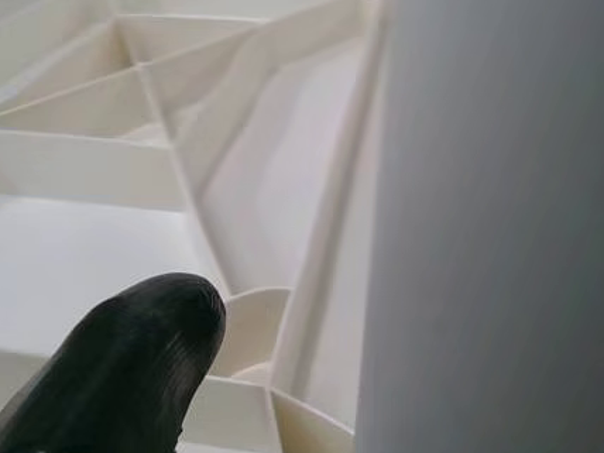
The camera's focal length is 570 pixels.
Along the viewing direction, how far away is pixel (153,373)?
7.2 centimetres
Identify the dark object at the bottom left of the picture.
A black gripper finger
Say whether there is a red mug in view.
No
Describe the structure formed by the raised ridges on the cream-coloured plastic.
Intersecting ribs forming angular compartments
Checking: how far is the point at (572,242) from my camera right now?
6.6 centimetres
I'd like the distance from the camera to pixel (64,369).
6.9 centimetres
